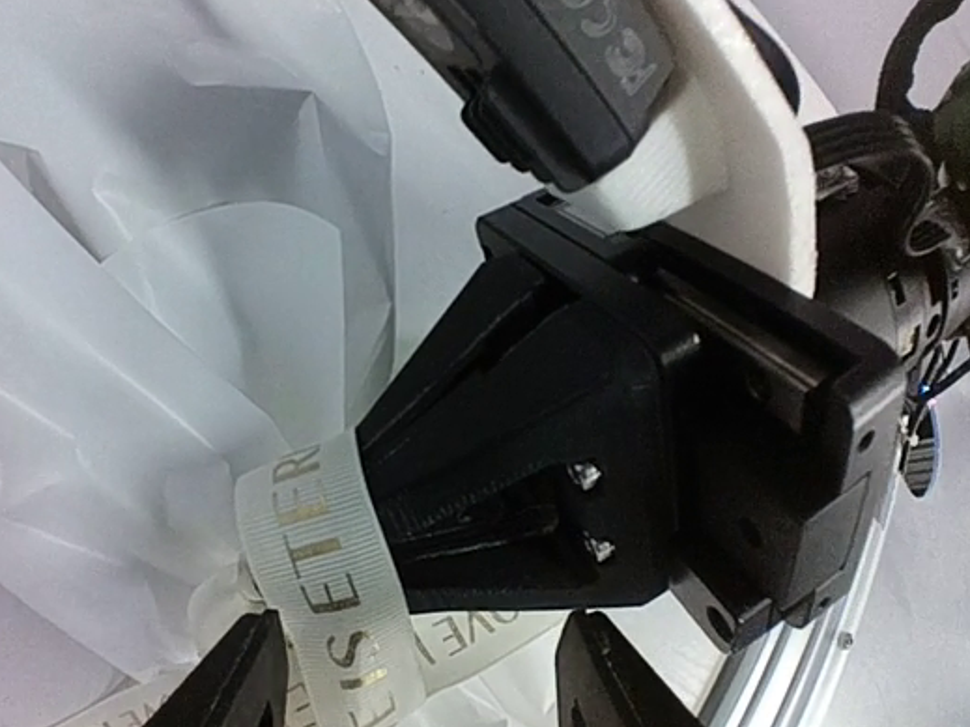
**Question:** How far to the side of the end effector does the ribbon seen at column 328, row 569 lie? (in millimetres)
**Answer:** Roughly 17 millimetres left for the ribbon seen at column 328, row 569.

